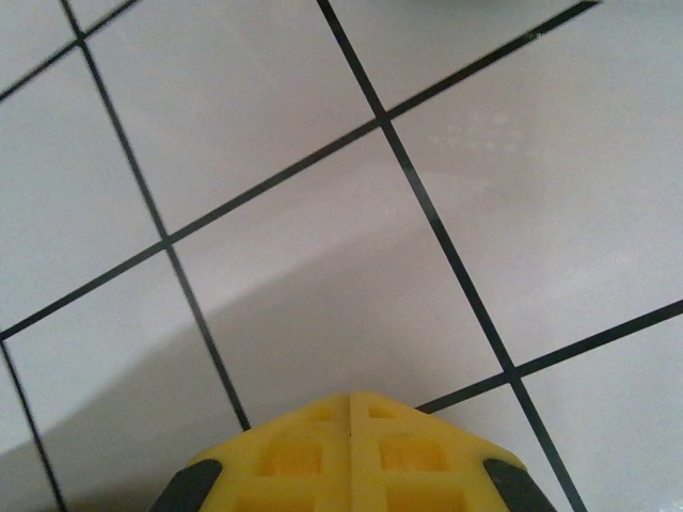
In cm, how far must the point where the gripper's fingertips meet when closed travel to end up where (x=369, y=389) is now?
6.3

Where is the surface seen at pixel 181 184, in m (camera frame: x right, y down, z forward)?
(-0.065, -0.031, 0.172)

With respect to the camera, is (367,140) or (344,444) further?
(367,140)

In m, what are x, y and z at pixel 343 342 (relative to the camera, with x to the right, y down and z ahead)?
(0.001, 0.030, 0.156)

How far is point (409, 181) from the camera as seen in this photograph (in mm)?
150

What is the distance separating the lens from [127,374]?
0.18 metres

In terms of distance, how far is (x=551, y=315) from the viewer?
0.14 metres

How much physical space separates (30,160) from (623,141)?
23.9 centimetres

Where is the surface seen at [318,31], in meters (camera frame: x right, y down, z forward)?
(-0.009, -0.086, 0.158)

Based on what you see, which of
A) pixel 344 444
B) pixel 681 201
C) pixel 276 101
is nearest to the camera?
pixel 344 444

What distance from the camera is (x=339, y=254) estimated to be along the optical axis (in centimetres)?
15.6

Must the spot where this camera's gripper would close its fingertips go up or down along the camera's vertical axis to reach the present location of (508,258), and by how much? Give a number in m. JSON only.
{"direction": "up", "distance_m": 0.035}

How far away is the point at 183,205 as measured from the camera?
171 mm

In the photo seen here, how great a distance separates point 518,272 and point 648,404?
0.06 meters

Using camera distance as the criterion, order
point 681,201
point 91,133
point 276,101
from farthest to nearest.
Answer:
1. point 91,133
2. point 276,101
3. point 681,201

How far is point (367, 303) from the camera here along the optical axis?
15.4 centimetres

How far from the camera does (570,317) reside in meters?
0.14

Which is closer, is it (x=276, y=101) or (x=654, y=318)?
(x=654, y=318)

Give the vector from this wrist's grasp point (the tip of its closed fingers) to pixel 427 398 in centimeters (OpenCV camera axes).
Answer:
(2.8, 1.4, 5.6)

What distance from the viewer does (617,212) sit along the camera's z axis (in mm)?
135

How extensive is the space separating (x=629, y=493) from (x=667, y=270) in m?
0.07

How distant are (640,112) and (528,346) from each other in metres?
0.08

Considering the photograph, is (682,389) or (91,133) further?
(91,133)

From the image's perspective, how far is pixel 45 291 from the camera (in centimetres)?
18.8

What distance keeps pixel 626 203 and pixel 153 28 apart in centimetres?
19.2

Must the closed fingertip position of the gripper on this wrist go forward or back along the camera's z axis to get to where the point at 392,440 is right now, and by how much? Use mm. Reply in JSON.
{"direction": "back", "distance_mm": 23}

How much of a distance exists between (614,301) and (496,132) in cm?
6.7
